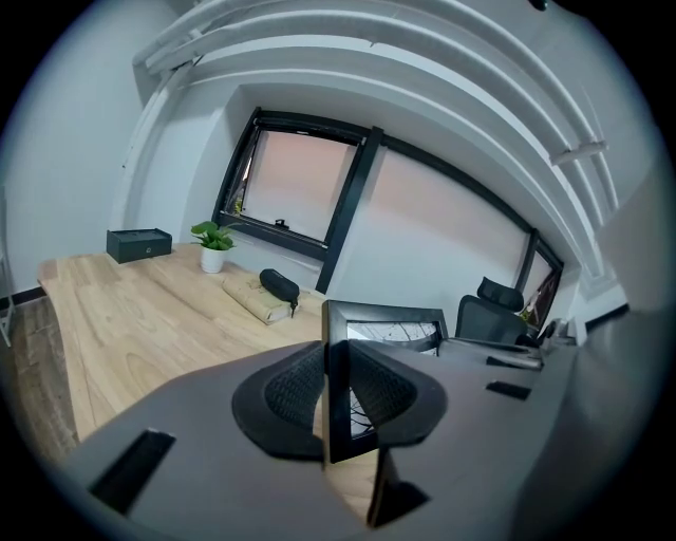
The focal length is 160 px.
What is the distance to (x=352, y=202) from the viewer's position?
0.901 meters

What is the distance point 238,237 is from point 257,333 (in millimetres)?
952

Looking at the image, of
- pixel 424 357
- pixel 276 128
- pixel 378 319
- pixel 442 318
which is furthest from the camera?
pixel 276 128

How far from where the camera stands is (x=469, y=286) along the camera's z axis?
1.059 meters

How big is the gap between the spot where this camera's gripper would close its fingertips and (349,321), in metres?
0.015

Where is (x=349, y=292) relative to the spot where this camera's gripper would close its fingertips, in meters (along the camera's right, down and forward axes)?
(0.075, 0.119, 0.992)

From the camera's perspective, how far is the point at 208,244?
1.536ft

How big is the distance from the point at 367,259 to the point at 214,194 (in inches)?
45.17

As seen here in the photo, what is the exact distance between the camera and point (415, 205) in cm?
98.0

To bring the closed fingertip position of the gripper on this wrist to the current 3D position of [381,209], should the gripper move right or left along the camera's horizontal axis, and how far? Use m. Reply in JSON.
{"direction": "right", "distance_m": 0.287}

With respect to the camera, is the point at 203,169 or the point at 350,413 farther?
the point at 203,169

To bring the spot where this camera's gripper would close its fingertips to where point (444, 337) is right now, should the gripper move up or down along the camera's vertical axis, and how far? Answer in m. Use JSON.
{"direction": "down", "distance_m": 0.021}

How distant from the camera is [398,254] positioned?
3.420 feet

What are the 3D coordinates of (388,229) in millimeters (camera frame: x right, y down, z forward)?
(339, -252, 1018)

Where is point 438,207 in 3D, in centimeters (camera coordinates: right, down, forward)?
(71.6, -42.3, 97.2)

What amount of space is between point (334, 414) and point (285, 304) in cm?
36.5

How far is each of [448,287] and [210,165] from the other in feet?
6.085

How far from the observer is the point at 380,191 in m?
0.976

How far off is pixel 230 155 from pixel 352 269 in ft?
3.873

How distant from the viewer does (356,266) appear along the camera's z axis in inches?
42.09

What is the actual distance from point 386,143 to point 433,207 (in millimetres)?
545

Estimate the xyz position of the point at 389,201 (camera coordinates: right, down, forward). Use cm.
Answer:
(34.5, -44.1, 98.5)

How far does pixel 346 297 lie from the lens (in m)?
1.109

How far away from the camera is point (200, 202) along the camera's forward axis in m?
0.786

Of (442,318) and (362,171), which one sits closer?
(442,318)

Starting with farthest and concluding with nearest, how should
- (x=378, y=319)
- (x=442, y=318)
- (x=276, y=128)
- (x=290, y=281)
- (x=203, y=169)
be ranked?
1. (x=276, y=128)
2. (x=203, y=169)
3. (x=290, y=281)
4. (x=442, y=318)
5. (x=378, y=319)
